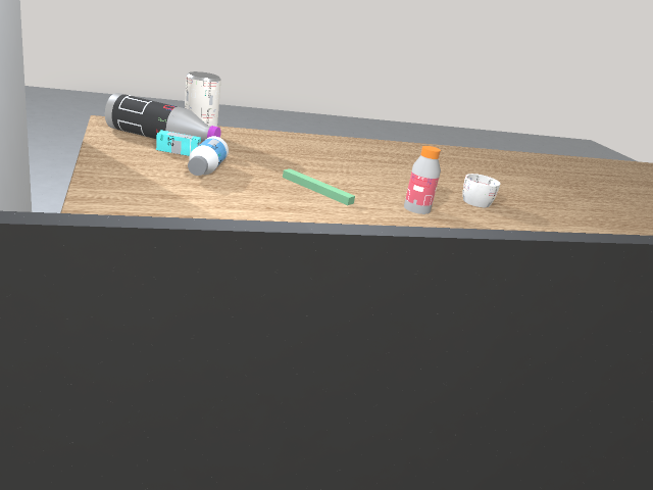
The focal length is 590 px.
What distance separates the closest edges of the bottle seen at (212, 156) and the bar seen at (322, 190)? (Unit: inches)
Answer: 4.1 in.
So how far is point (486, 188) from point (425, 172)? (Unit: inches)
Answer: 6.0 in.
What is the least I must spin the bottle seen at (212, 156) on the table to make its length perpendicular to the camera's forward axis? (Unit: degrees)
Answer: 84°.
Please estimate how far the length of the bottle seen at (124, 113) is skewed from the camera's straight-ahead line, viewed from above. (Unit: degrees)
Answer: 78°.
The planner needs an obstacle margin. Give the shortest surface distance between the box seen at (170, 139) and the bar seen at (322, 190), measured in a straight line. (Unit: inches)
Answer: 6.4 in.
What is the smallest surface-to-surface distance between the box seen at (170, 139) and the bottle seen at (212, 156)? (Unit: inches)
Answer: 0.5 in.
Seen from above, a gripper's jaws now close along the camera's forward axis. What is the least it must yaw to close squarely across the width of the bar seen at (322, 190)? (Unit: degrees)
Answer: 39°.
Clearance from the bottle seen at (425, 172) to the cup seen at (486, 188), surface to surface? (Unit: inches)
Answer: 3.7 in.
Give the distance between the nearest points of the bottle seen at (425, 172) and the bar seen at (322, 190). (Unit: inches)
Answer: 3.5 in.
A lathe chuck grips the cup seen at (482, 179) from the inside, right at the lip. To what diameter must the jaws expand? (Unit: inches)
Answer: 2.2 in.
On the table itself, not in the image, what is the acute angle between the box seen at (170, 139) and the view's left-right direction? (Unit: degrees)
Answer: 5°.
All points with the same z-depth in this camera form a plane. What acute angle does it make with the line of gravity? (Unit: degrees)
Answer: 25°.
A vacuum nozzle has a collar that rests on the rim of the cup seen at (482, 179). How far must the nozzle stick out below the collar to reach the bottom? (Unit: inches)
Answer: 1.6 in.
